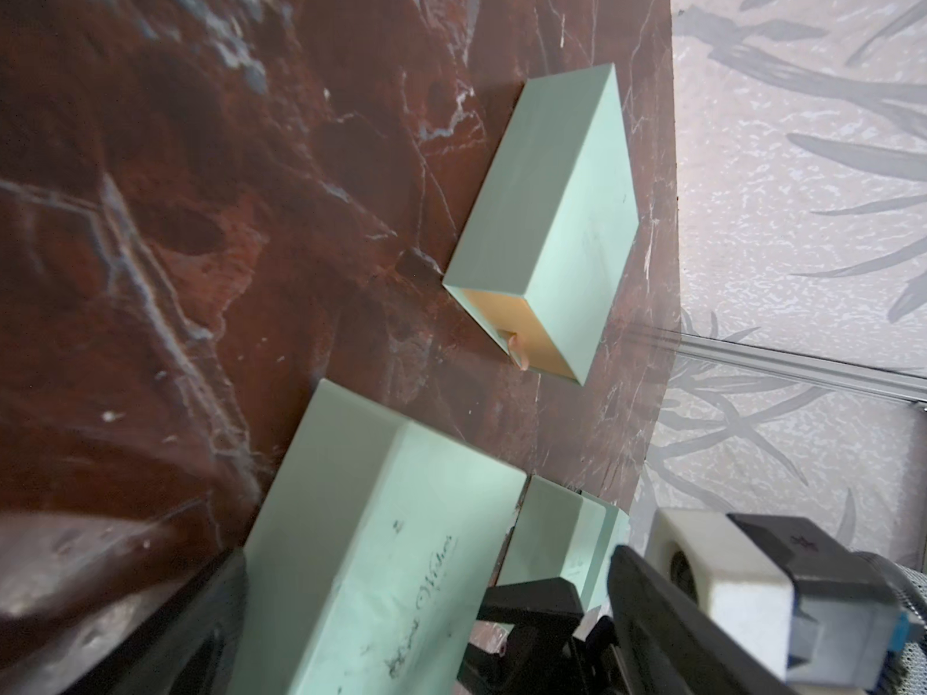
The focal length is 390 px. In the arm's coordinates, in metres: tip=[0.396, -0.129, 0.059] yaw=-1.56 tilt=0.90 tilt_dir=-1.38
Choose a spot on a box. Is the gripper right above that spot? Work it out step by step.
Box: pixel (546, 242)
Spot straight below the gripper: (400, 548)
Gap right in the picture ≈ 0.072 m
Gap up in the picture ≈ 0.067 m
Picture right, in the arm's axes = (cos(yaw), sin(yaw)) = (cos(-1.56), sin(-1.56)) = (0.011, -1.000)
Picture up, in the arm's axes = (-sin(yaw), cos(yaw)) = (1.000, 0.011)
Move = gap right × picture right + gap up × picture up = 0.072 × (0.011, -1.000) + 0.067 × (1.000, 0.011) = (0.068, -0.071) m
Goal = tip + move = (0.396, -0.129) + (0.068, -0.071) = (0.464, -0.200) m
Length of the move = √(0.068² + (-0.071)²) = 0.098 m
Lined up (within 0.02 m)? 0.098 ≥ 0.02, so no
